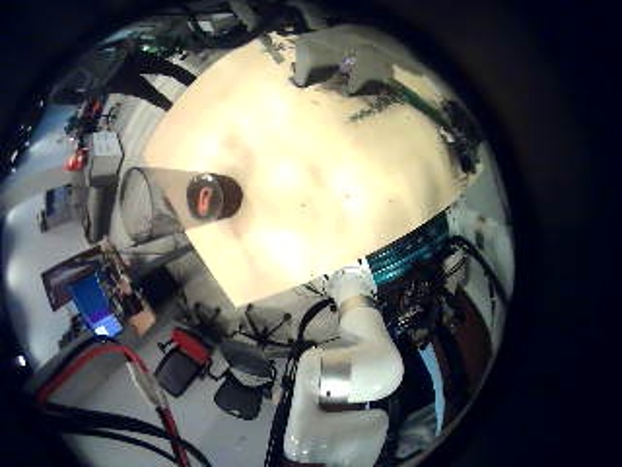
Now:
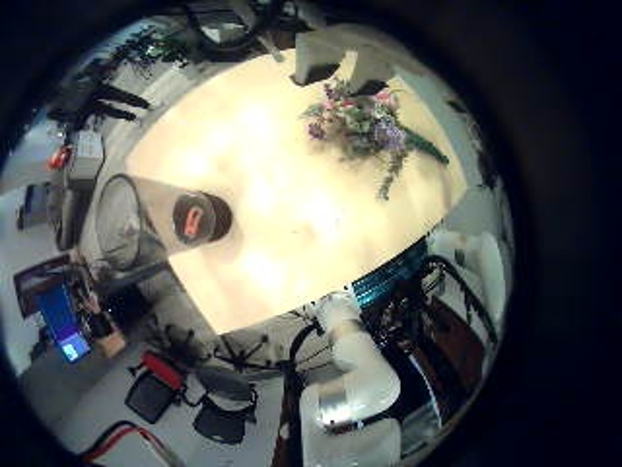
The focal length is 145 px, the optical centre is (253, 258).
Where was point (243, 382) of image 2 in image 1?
[260, 357]
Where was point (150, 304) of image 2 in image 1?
[180, 285]
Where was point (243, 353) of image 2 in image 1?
[266, 330]
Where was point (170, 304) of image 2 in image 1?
[198, 284]
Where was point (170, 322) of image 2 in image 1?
[198, 300]
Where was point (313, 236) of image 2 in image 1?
[322, 207]
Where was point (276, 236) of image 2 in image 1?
[285, 209]
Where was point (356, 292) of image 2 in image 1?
[372, 268]
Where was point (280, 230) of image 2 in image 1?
[289, 203]
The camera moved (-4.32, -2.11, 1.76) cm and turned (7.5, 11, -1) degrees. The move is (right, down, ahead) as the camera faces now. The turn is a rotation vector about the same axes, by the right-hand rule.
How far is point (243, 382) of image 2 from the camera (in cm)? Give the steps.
Same point in image 1: (260, 357)
Lens distortion: too large to triangulate
Depth ≈ 83.6 cm
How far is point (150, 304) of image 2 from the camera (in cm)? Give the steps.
Same point in image 1: (180, 285)
Lens distortion: too large to triangulate
Depth ≈ 158.3 cm
